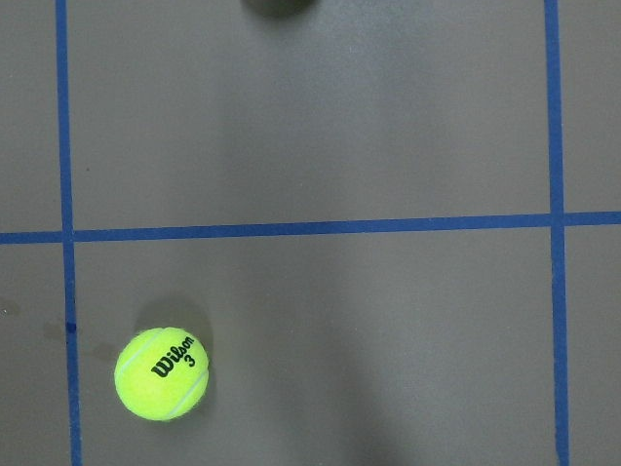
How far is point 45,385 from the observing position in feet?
1.295

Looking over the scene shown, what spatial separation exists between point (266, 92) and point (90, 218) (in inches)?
7.32

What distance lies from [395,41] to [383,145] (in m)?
0.083

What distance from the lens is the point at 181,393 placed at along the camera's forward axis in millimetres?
323

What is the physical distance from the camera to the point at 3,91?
0.391m

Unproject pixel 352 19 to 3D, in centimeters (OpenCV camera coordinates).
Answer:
(3.3, -17.0, 35.9)

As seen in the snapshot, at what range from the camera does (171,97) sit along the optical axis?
1.233ft

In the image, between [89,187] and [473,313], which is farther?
[89,187]

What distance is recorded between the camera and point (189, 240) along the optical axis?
37.8 centimetres

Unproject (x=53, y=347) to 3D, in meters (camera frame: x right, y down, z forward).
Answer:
(-0.225, 0.100, 0.393)

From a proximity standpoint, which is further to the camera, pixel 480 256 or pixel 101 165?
pixel 101 165

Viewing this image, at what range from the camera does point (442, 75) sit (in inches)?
13.89

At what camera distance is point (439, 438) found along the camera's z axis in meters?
0.362

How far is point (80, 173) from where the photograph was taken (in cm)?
38.6

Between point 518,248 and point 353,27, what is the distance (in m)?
0.218

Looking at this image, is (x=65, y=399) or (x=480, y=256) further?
(x=65, y=399)

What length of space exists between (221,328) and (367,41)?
0.860ft

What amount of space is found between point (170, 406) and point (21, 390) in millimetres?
174

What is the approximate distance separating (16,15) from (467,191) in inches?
16.24

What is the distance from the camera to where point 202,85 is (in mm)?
373

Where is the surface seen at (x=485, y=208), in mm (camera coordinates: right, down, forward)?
(137, -20, 352)
